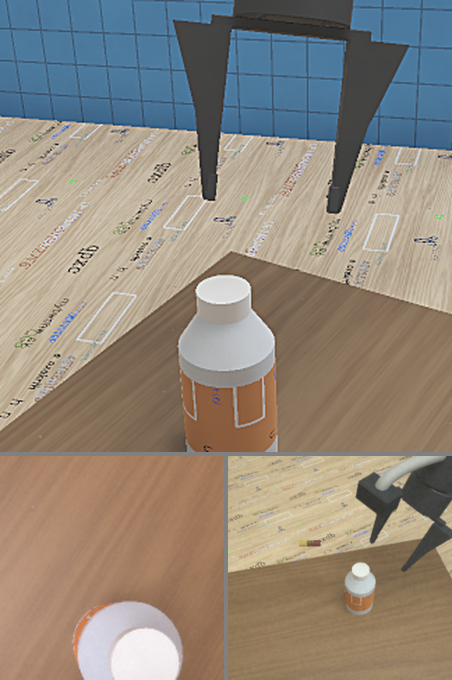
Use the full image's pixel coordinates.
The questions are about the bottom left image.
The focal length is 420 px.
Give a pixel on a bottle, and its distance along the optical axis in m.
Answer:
[131, 654], 0.182 m

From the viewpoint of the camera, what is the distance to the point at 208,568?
1.014 ft

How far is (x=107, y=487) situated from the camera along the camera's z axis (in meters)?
0.305

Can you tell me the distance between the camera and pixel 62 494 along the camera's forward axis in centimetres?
30.0

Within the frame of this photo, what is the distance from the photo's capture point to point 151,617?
20.9cm
